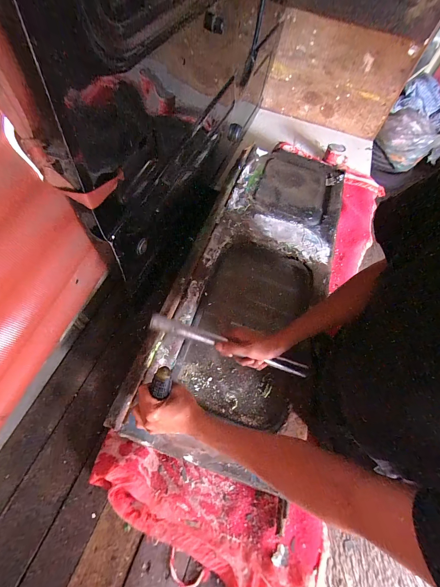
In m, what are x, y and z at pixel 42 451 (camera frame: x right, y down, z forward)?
(-0.363, 0.322, 0.559)

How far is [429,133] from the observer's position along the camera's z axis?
4.970 ft

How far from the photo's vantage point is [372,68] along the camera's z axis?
94.6 centimetres

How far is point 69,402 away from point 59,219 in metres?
0.41

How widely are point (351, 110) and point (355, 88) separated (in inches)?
3.27

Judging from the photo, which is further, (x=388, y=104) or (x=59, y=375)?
(x=388, y=104)

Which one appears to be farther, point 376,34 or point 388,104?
point 388,104

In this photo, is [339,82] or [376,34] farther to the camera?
[339,82]

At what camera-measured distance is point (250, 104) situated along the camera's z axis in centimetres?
110.1

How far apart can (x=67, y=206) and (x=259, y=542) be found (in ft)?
2.24

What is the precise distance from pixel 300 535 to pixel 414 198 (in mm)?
2154

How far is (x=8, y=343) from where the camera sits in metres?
0.39

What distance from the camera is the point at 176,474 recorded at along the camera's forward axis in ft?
1.77

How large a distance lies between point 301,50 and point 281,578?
156.4 centimetres

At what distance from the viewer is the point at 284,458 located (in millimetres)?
366

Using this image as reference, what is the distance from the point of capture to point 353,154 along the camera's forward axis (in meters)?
1.12

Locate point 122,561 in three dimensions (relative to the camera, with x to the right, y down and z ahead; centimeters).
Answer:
(-17.4, 47.8, 49.4)

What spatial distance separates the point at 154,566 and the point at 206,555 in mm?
95

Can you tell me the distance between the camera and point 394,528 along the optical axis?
25.3cm

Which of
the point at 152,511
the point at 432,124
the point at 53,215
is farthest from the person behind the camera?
the point at 432,124

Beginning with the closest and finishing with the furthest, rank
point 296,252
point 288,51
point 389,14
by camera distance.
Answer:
point 296,252 → point 389,14 → point 288,51

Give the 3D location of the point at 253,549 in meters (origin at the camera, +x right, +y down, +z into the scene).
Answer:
(0.063, 0.467, 0.495)

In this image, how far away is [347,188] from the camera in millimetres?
963
